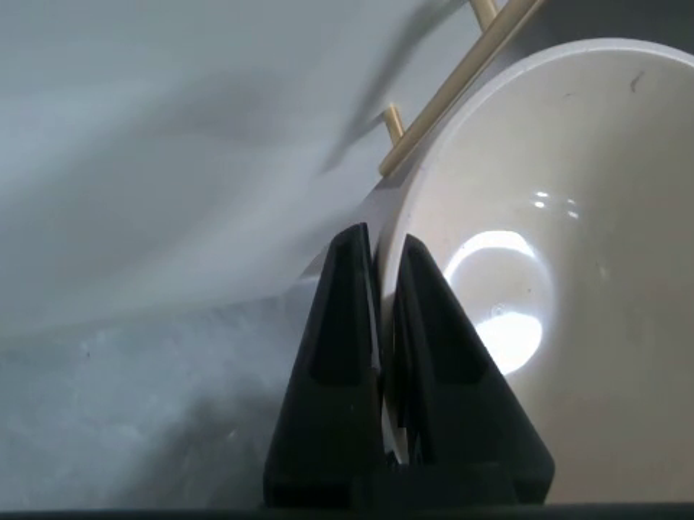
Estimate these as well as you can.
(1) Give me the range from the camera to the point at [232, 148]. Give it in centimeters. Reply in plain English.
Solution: The point at [232, 148] sits 25.7 cm from the camera.
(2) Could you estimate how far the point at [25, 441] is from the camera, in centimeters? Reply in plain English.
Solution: The point at [25, 441] lies at roughly 61.6 cm from the camera.
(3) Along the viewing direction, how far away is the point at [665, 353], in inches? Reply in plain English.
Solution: The point at [665, 353] sits 6.4 in from the camera.
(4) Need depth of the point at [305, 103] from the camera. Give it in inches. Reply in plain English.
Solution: The camera sees the point at [305, 103] at a depth of 9.3 in.
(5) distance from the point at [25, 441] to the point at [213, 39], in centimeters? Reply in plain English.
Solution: The Euclidean distance from the point at [25, 441] to the point at [213, 39] measures 66.6 cm.
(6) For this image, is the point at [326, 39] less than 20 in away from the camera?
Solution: yes
